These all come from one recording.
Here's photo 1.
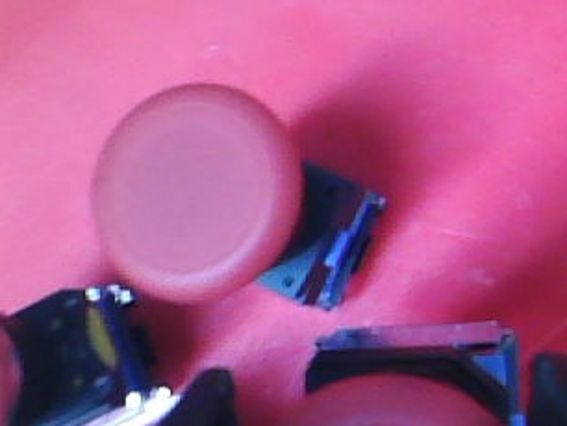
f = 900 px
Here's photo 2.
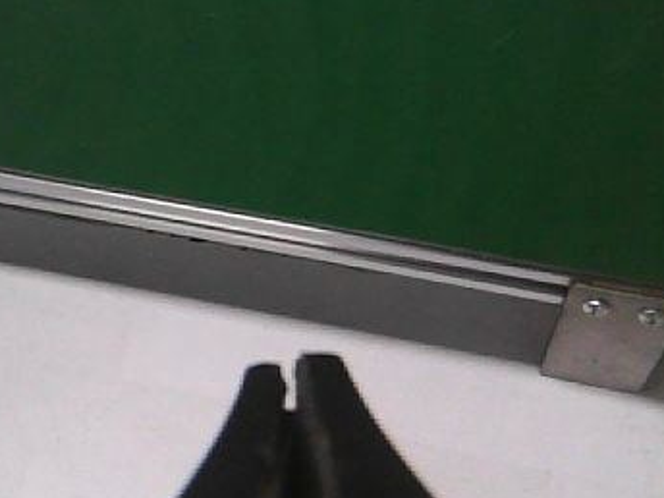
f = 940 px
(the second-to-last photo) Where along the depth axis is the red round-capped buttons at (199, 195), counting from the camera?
Roughly 15.8 cm

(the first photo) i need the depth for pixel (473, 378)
Roughly 11.5 cm

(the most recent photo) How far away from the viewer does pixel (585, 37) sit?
Roughly 31.9 cm

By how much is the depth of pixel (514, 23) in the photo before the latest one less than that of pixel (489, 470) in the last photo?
10.3 cm

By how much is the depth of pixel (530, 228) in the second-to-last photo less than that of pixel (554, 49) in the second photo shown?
10.5 cm

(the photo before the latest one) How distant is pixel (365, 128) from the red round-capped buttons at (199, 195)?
Roughly 7.9 cm

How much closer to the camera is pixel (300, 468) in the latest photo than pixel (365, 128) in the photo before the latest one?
13.7 cm

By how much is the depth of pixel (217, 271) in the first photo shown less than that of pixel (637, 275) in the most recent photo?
12.1 cm

